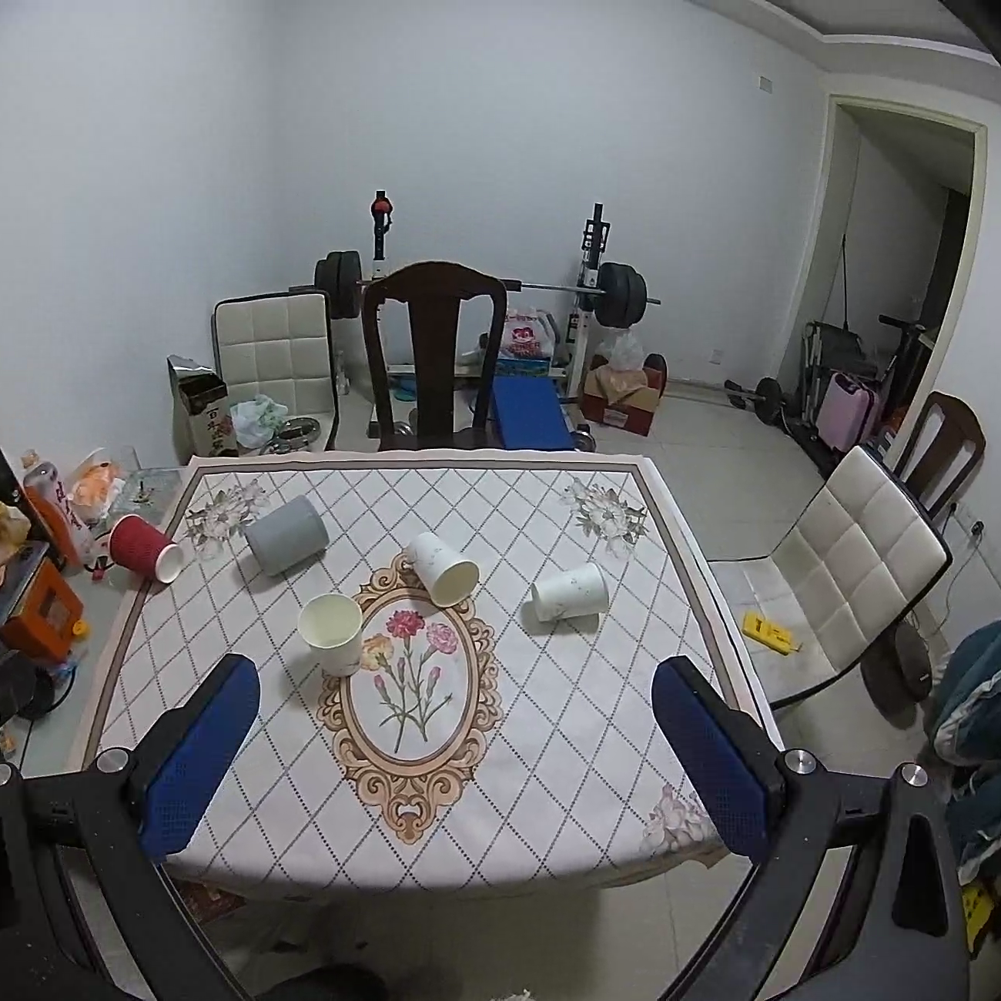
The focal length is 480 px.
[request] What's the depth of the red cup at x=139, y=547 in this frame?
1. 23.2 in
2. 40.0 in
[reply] 1
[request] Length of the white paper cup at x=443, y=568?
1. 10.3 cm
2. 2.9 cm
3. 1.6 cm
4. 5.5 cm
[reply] 1
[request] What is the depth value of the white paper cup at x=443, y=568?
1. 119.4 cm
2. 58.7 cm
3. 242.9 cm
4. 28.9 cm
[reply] 2
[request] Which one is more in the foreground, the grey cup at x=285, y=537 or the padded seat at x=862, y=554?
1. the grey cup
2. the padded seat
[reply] 1
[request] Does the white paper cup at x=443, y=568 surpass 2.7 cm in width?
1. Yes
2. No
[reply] 1
